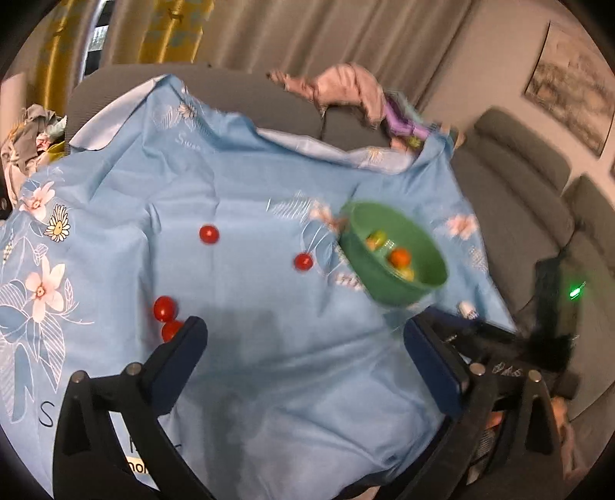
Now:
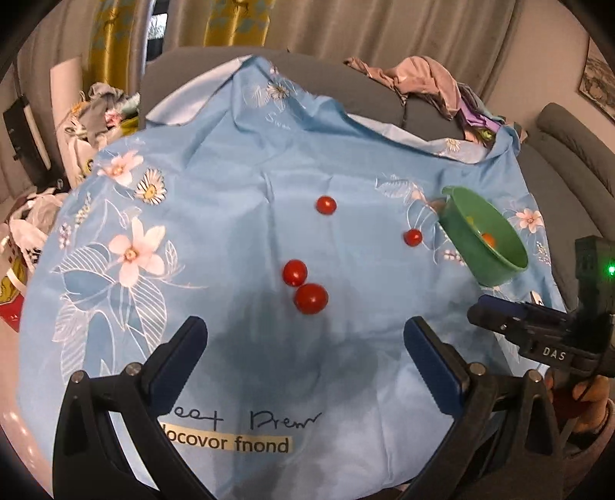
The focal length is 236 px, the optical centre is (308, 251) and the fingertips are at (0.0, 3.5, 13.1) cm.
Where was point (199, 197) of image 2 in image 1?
[92, 234]
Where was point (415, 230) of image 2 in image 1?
[305, 255]
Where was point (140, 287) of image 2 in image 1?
[46, 322]
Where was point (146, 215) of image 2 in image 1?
[52, 253]
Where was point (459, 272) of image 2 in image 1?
[351, 297]
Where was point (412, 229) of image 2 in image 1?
[302, 253]
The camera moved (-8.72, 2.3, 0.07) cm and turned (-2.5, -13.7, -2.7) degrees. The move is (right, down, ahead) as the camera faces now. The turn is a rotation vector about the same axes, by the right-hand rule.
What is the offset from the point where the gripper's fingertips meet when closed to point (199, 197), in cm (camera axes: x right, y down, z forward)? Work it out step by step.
In image 1: (92, 234)
Lens distortion: too large to triangulate
Estimated depth ≈ 27.7 cm
Right of the camera ≈ -14.1 cm
Down from the camera ≈ -7.0 cm
Offset = (right, down, depth) - fingertips = (-14.1, -7.0, 27.7) - (0.0, 3.5, 13.1) = (-14.1, -10.5, 14.6) cm
Is that point where the fingertips would close? no
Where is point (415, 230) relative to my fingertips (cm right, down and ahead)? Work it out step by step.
In image 1: (305, 255)
Lens distortion: too large to triangulate
Estimated depth ≈ 33.1 cm
Right of the camera ≈ 16.2 cm
Down from the camera ≈ -3.1 cm
Offset = (right, down, depth) - fingertips = (16.2, -3.1, 33.1) - (0.0, 3.5, 13.1) = (16.2, -6.6, 20.0) cm
Is that point where the fingertips would close? no
